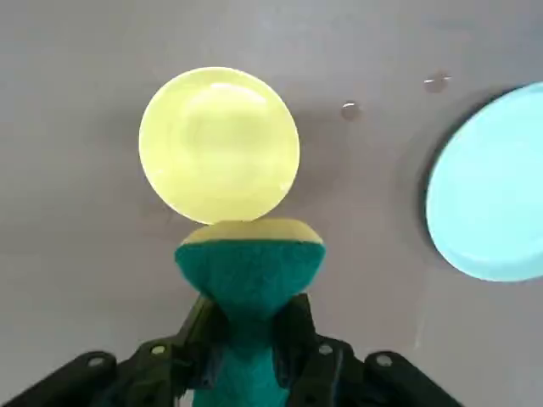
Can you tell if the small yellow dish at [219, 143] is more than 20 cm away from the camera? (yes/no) yes
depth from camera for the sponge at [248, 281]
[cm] 12.6
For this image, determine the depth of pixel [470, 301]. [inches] 13.8
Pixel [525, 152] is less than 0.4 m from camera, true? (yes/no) yes
